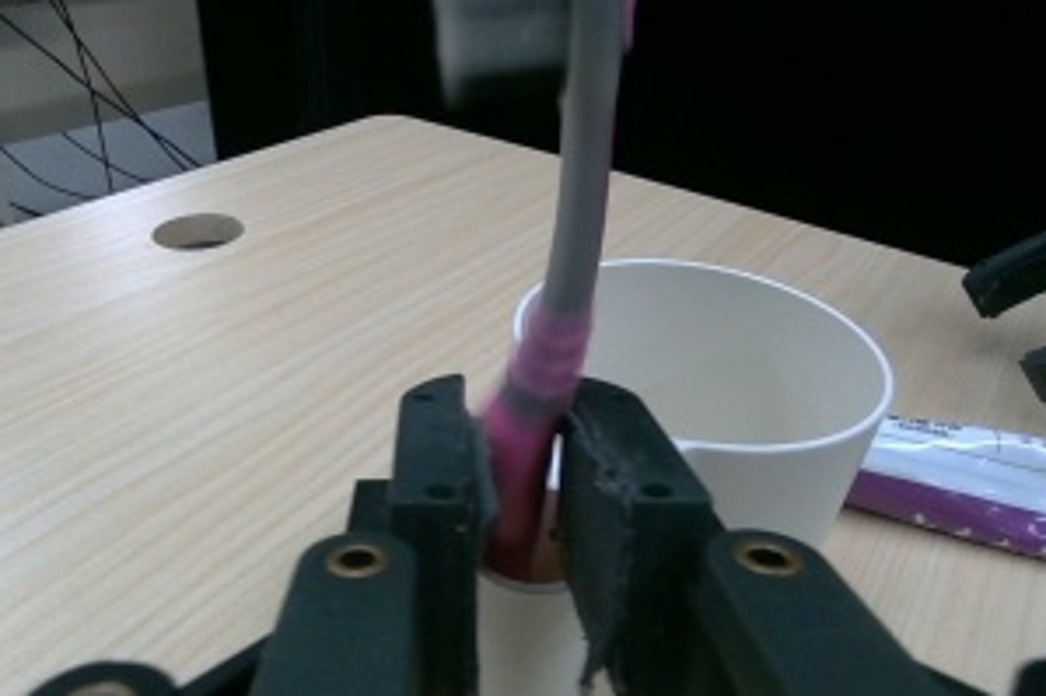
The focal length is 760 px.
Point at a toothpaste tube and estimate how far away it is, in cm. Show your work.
Position in the image: (1023, 494)
Edge pixels: (1018, 549), (1042, 443)
Apparent size = √((1042 − 1018)² + (549 − 443)²) = 109 px
Real size ≈ 3.5 cm
Depth = focal length × real size ÷ apparent size = 760 × 3.5 ÷ 109 = 24.4 cm
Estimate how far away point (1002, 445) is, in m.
0.243
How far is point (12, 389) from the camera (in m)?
0.299
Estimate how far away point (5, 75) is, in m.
1.368
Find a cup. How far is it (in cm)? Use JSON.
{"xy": [760, 375], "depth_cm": 18.4}
